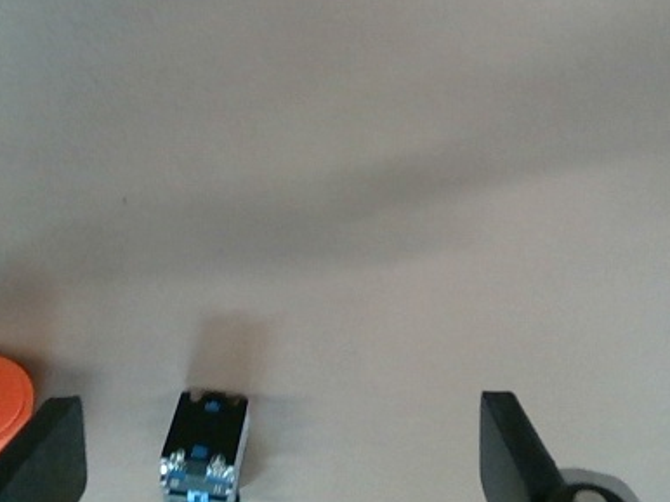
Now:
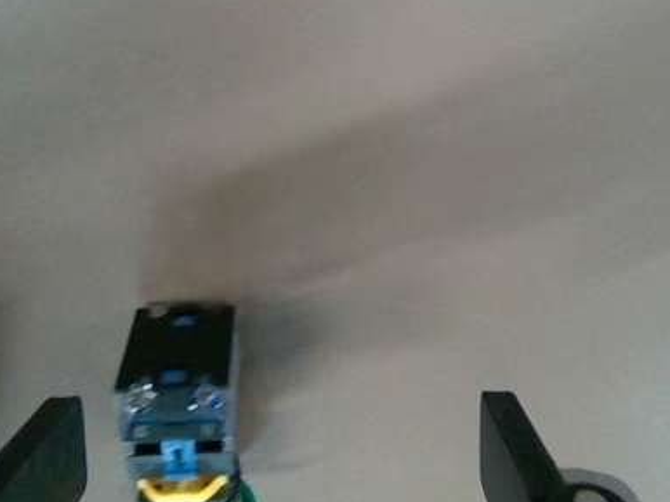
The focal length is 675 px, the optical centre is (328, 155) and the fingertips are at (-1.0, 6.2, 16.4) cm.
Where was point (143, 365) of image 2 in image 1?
[180, 439]
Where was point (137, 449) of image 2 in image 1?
[171, 491]
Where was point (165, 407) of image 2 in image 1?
[192, 472]
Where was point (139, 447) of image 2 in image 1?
[172, 490]
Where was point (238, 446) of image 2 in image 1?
[241, 484]
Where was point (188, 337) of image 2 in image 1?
[213, 421]
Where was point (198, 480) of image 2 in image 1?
out of view
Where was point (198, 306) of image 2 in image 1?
[224, 395]
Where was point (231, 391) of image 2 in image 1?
[238, 459]
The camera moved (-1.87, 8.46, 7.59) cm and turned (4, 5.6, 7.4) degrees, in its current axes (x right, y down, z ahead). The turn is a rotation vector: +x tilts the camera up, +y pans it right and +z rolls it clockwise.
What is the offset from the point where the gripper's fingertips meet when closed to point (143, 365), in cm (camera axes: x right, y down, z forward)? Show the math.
Same point in image 1: (180, 439)
Lens distortion: small
Corrected for the turn = (180, 439) rotated by (-4, -5.6, -7.4) degrees = (147, 526)
Disparity in y = 526 - 365 = 161 px
Pixels from centre = 526 - 155 = 371 px
Depth = (focal length × move down - pixels from centre × move ahead) / disparity = (675 × 8.46 - 371 × 7.59) / 161 = (5710.5 - 2815.89) / 161 = 2894.61 / 161 = 18.0 cm
Right of the camera = (x - centre x) × depth / focal length = (143 - 328) × 18.0 / 675 = -4.9 cm
Down from the camera = (y - centre y) × depth / focal length = (365 - 155) × 18.0 / 675 = 5.6 cm
Offset = (right, down, depth) - fingertips = (-4.9, 5.6, 18.0) - (-1.0, 6.2, 16.4) = (-3.9, -0.6, 1.6) cm
Is that point where the fingertips would close? no
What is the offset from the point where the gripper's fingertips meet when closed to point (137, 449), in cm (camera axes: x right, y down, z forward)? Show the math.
Same point in image 1: (171, 491)
Lens distortion: small
Corrected for the turn = (171, 491) rotated by (-4, -5.6, -7.4) degrees = (143, 585)
Disparity in y = 585 - 449 = 136 px
Pixels from centre = 585 - 155 = 430 px
Depth = (focal length × move down - pixels from centre × move ahead) / disparity = (675 × 8.46 - 430 × 7.59) / 136 = (5710.5 - 3263.7) / 136 = 2446.8 / 136 = 18.0 cm
Right of the camera = (x - centre x) × depth / focal length = (137 - 328) × 18.0 / 675 = -5.1 cm
Down from the camera = (y - centre y) × depth / focal length = (449 - 155) × 18.0 / 675 = 7.8 cm
Offset = (right, down, depth) - fingertips = (-5.1, 7.8, 18.0) - (-1.0, 6.2, 16.4) = (-4.1, 1.6, 1.6) cm
Is that point where the fingertips would close? maybe
